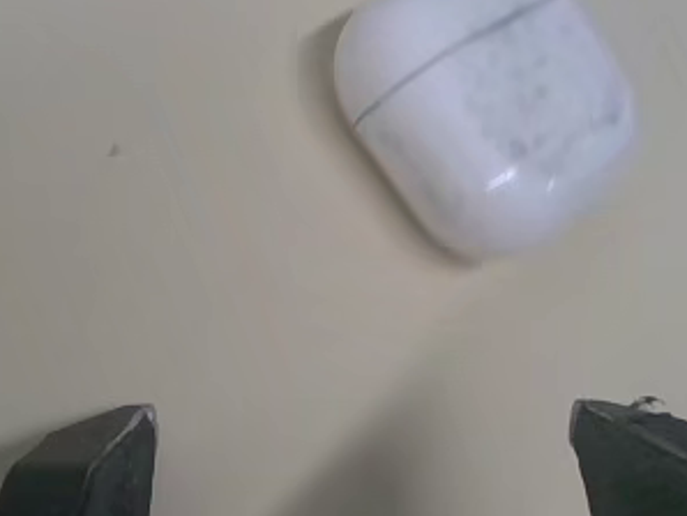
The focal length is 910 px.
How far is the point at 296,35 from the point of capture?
5.27 inches

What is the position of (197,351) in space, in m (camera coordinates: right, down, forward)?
(-0.018, 0.011, 0.107)

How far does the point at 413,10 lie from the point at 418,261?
35 millimetres

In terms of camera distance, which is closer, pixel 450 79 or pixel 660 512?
pixel 660 512

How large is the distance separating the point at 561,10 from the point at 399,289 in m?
0.049

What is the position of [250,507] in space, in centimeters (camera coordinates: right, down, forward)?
(-1.1, 3.0, 10.4)

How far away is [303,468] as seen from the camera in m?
0.110

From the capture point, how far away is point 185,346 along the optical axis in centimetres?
10.7

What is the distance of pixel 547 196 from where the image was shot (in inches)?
4.99

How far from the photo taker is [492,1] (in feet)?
0.433

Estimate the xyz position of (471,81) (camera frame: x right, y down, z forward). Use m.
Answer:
(0.017, -0.023, 0.124)

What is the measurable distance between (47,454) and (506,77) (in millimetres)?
81

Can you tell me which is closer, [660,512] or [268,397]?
[660,512]

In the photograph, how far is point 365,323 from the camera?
0.123 m

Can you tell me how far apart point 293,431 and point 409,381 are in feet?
0.065

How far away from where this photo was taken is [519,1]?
0.135 metres

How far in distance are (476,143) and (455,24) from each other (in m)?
0.017

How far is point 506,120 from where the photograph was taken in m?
0.125

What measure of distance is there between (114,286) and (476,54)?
0.192 feet

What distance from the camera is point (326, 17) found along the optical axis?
140 mm
